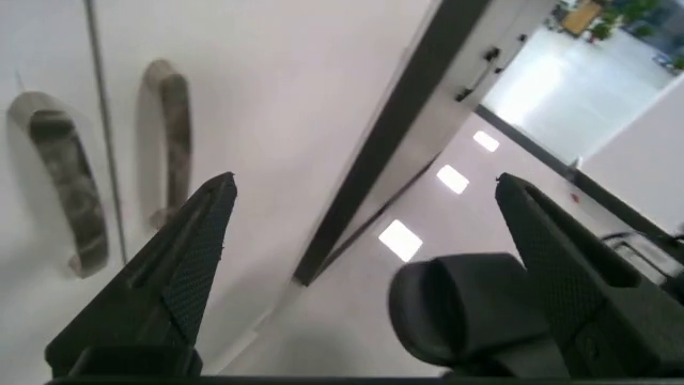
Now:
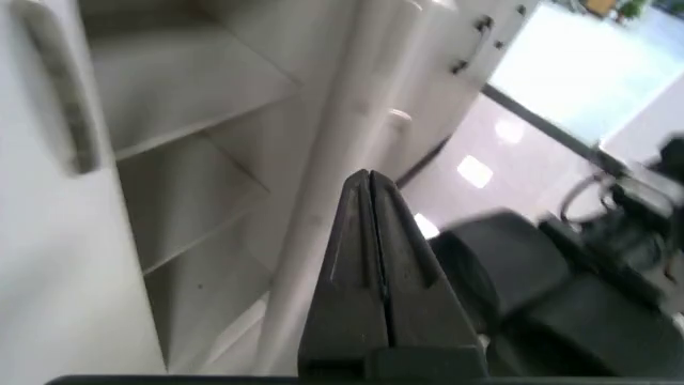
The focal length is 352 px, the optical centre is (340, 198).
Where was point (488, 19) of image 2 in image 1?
[496, 50]
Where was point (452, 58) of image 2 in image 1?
[459, 87]
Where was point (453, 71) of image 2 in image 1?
[458, 99]
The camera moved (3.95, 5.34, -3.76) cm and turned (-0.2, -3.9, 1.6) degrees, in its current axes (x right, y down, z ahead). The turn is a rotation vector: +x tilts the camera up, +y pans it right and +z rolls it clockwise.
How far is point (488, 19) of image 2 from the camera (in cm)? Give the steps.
In image 1: (496, 50)
Lens distortion: small
Corrected for the turn = (496, 50) rotated by (0.2, 3.9, -1.6) degrees = (521, 39)
Parallax in x = 521 - 488 = 33 px
Pixels from centre = 521 - 340 = 181 px
Depth = (focal length · move right - pixels from centre · move ahead) / parallax = (352 · 3.95 - 181 · (-3.76)) / 33 = (1390.4 - (-680.56)) / 33 = 2070.96 / 33 = 62.8 cm
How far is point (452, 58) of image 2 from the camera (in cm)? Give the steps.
In image 1: (459, 87)
Lens distortion: small
Corrected for the turn = (459, 87) rotated by (0.2, 3.9, -1.6) degrees = (483, 79)
Parallax in x = 483 - 452 = 31 px
Pixels from centre = 483 - 340 = 143 px
Depth = (focal length · move right - pixels from centre · move ahead) / parallax = (352 · 3.95 - 143 · (-3.76)) / 31 = (1390.4 - (-537.68)) / 31 = 1928.08 / 31 = 62.2 cm
